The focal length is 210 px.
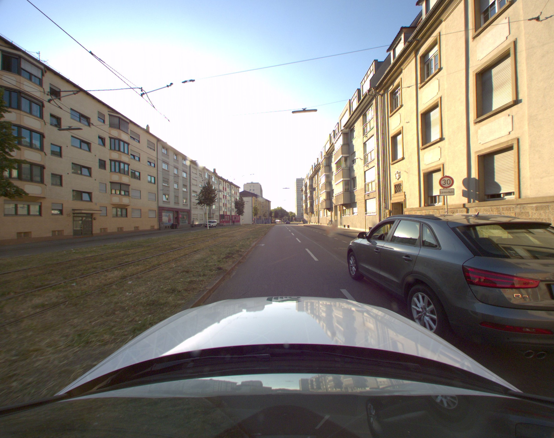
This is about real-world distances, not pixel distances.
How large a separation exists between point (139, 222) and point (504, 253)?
3689 cm

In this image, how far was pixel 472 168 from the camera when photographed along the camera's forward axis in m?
8.92

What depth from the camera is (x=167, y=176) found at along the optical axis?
126ft

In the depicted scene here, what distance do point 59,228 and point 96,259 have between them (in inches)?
696

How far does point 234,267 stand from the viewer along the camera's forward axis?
258 inches

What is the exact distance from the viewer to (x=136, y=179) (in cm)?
3060

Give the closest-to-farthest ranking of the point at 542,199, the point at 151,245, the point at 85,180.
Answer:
the point at 542,199, the point at 151,245, the point at 85,180

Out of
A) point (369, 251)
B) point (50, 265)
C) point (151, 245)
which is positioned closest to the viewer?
point (369, 251)

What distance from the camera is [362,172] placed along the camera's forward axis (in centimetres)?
2051

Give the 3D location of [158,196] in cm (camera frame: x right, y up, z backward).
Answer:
(-2104, 359, -3549)

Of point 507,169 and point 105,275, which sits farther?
point 507,169

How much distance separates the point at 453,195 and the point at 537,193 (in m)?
3.12

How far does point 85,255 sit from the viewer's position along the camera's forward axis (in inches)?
373

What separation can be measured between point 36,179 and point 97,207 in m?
5.93

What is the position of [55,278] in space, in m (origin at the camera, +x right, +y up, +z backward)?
(-6.09, -1.62, -5.59)

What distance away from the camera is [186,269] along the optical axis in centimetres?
572

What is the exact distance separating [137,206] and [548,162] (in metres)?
37.9

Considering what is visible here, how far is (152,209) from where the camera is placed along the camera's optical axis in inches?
1335

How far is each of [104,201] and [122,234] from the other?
4.75 metres

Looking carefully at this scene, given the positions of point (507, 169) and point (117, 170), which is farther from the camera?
point (117, 170)

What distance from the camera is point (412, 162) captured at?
1281 centimetres

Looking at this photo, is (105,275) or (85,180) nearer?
(105,275)

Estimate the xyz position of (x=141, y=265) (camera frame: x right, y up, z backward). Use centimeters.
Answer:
(-469, -159, -699)
